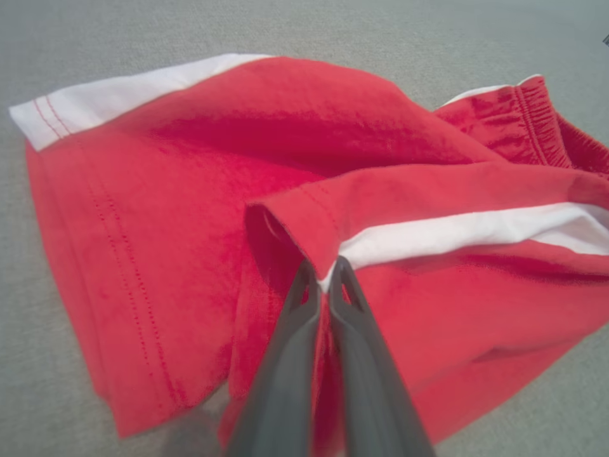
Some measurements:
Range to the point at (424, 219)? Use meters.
It's 0.123 m away.
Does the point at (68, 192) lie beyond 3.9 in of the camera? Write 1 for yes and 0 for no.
1
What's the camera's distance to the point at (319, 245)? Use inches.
Approximately 3.7 in.
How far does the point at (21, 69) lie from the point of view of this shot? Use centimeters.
Looks like 17.4 cm.
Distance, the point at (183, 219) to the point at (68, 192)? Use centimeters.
Around 4.7 cm, point to point.
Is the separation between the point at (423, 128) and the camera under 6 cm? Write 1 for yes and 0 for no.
0
